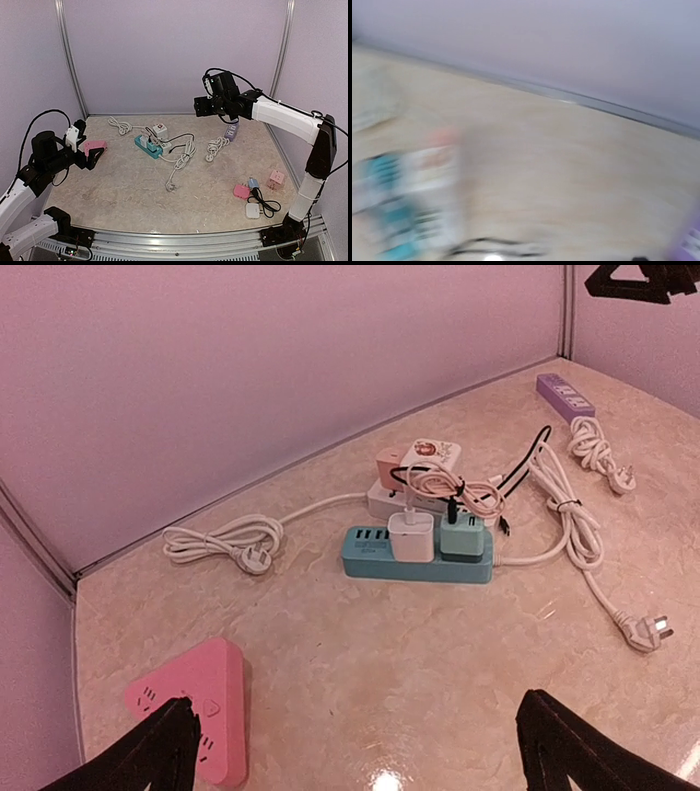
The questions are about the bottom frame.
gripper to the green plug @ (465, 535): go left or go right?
Right.

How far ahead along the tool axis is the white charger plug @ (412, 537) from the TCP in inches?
10in.

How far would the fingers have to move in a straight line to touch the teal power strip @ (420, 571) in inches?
12in.

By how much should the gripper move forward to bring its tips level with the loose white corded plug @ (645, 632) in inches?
5in.

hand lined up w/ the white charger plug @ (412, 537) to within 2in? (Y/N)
N.

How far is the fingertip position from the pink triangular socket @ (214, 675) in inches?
10in.

